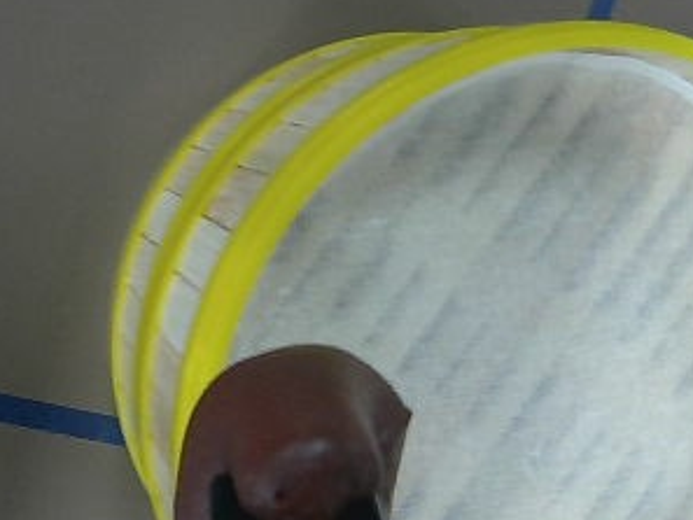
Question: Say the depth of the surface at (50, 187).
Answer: The surface at (50, 187) has a depth from the camera of 36.9 cm.

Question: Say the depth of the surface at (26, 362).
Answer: The surface at (26, 362) has a depth from the camera of 37.7 cm.

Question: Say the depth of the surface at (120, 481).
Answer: The surface at (120, 481) has a depth from the camera of 39.7 cm.

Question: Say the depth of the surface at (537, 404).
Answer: The surface at (537, 404) has a depth from the camera of 35.1 cm.

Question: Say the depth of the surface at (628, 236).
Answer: The surface at (628, 236) has a depth from the camera of 35.3 cm.

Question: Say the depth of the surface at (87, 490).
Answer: The surface at (87, 490) has a depth from the camera of 39.3 cm.

